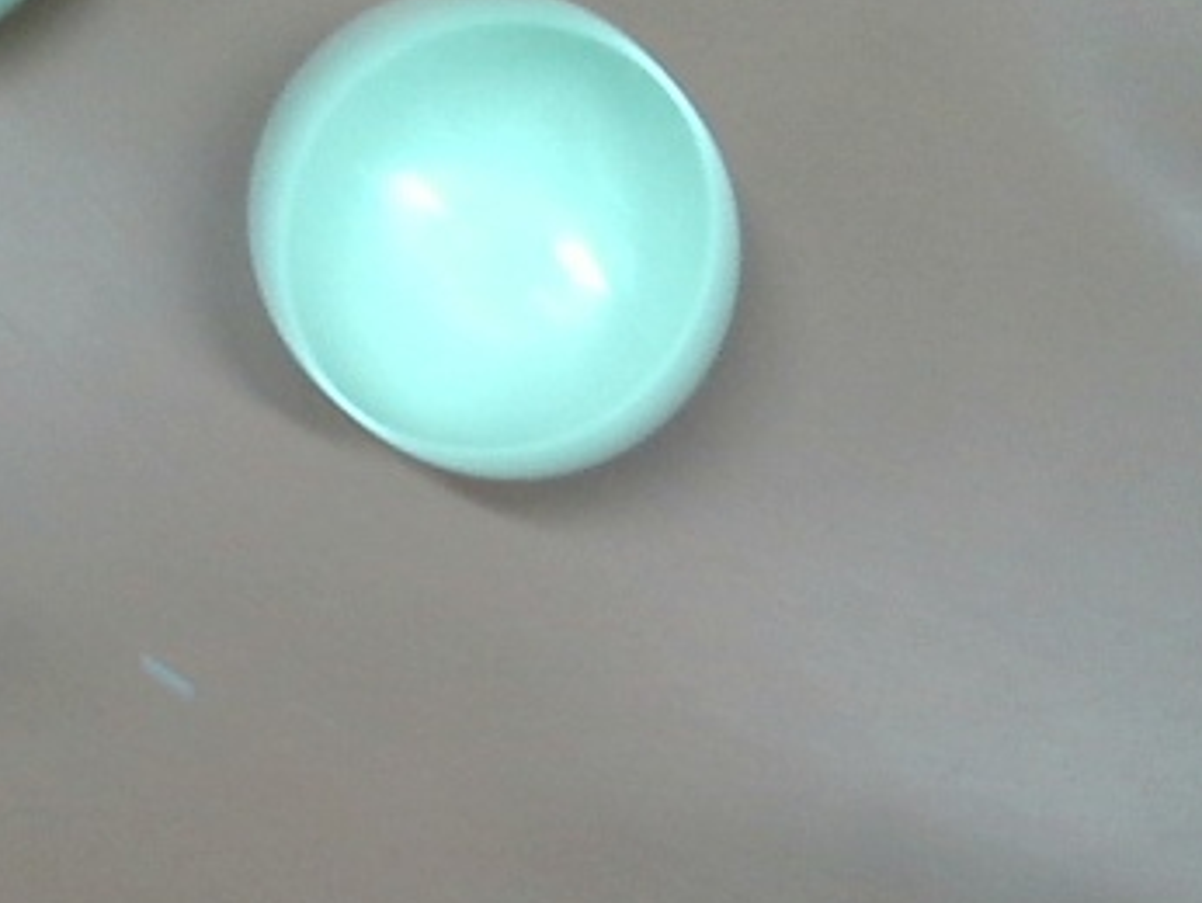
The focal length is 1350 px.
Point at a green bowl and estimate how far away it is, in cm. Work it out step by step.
Location: (495, 234)
Edge pixels: (315, 52), (673, 411)
Size in pixels = sqrt((673 - 315)^2 + (411 - 52)^2) = 507 px
Real size: about 14.6 cm
Depth = focal length * real size / size in pixels = 1350 * 14.6 / 507 = 38.9 cm
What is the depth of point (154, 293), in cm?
43.6
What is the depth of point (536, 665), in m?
0.443
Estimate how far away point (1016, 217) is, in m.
0.444
